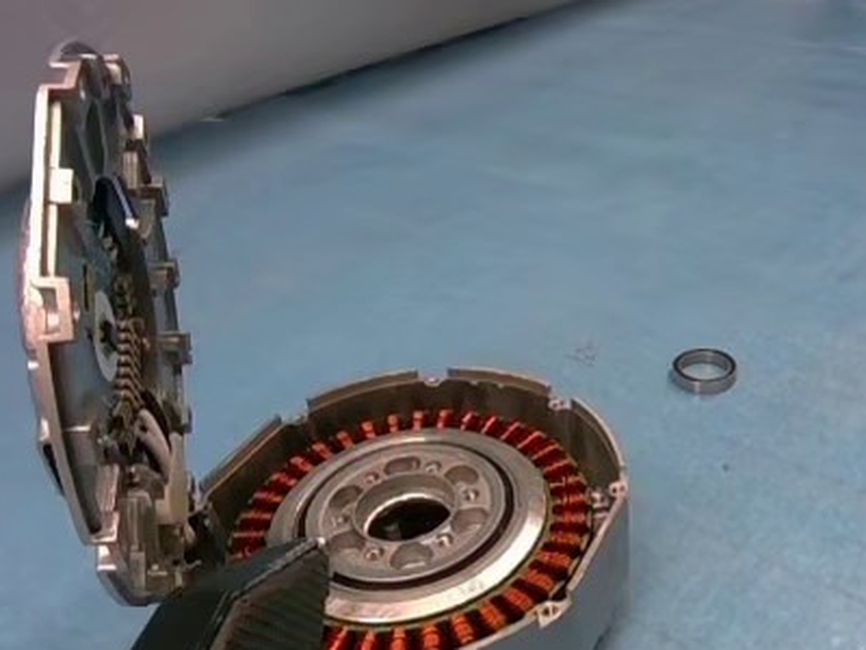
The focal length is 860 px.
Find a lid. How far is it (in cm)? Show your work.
Pixel: (107, 347)
Endpoints: (65, 46), (142, 600)
Apparent span = sqrt((142 - 65)^2 + (600 - 46)^2) = 559 px
Physical span ≈ 7.9 cm
Distance = focal length * physical span / apparent span = 860 * 7.9 / 559 = 12.2 cm
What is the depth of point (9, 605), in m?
0.193
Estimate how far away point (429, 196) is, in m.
0.373
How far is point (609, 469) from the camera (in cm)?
17.5
